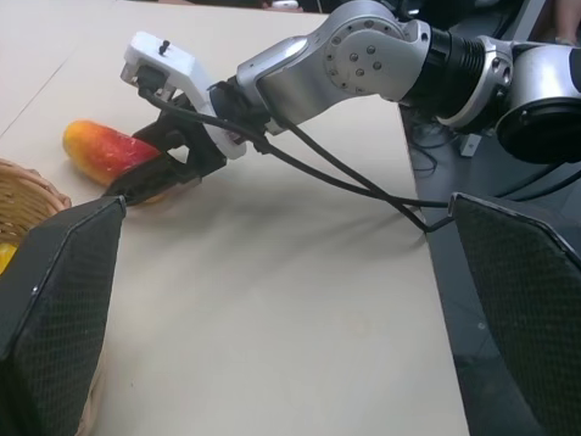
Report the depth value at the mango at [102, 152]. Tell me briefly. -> I'd say 39.7 cm.
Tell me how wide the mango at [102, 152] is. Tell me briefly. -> Around 4.4 cm across.
